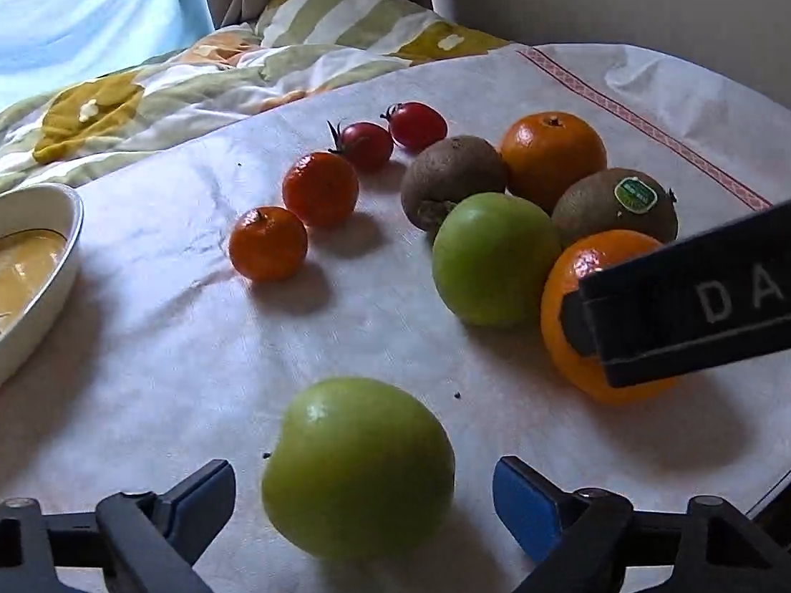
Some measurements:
The plain kiwi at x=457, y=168 is the goal: which vertical direction on screen gets the green apple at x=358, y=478 there? up
Is the green apple narrow enough to fit between fingers with a 1 inch opening? Yes or no? No.
For the plain kiwi to reach the green apple, which depth direction relative to the camera is needed: farther or closer? closer
